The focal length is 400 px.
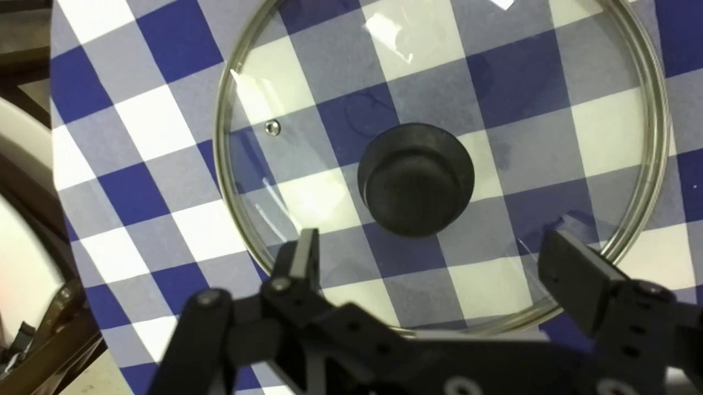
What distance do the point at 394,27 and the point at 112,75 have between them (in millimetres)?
183

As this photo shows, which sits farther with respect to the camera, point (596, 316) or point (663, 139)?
point (663, 139)

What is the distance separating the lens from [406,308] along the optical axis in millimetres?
276

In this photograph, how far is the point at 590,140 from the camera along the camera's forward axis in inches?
8.44

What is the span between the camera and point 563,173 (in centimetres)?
22.3

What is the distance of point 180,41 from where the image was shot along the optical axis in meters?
0.243

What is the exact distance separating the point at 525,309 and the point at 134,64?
11.49 inches

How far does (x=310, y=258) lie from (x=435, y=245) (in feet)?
0.458

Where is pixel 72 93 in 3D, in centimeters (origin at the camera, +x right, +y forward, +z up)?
(-18.7, 27.1, 7.0)

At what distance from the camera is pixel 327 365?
0.095 meters

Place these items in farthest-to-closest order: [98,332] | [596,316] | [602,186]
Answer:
[98,332], [602,186], [596,316]

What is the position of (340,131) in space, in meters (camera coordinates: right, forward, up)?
(-0.006, 0.242, 0.040)

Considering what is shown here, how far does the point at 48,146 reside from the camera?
70.6cm

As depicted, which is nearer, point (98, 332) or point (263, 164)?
point (263, 164)

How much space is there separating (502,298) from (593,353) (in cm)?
18.4

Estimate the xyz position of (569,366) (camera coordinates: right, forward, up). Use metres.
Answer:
(0.048, 0.088, -0.037)

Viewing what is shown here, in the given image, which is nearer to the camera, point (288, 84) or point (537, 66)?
point (537, 66)

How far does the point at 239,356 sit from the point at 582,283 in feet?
0.360

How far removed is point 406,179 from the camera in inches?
7.26

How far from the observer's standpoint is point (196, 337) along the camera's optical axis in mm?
94

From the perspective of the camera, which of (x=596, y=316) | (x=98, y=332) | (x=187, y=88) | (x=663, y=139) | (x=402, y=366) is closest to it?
(x=402, y=366)

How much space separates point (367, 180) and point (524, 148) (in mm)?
94

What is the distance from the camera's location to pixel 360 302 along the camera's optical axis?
0.927 feet
